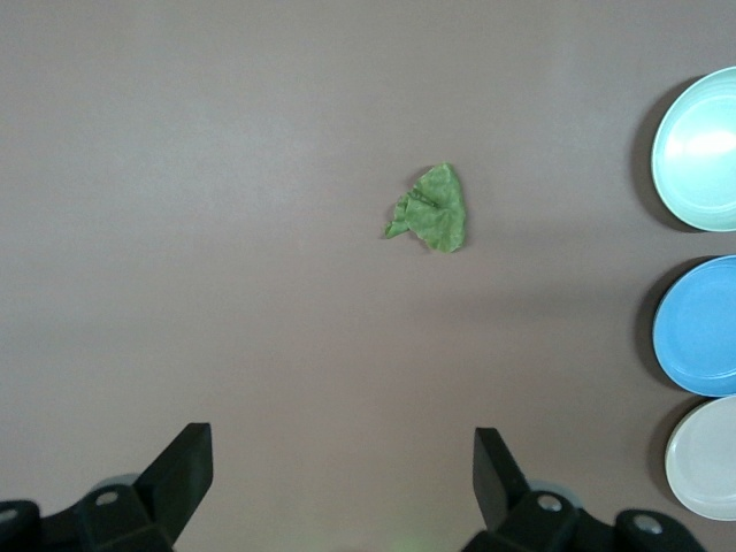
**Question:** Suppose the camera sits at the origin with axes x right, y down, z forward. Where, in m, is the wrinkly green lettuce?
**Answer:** [0.076, -0.088, 0.574]

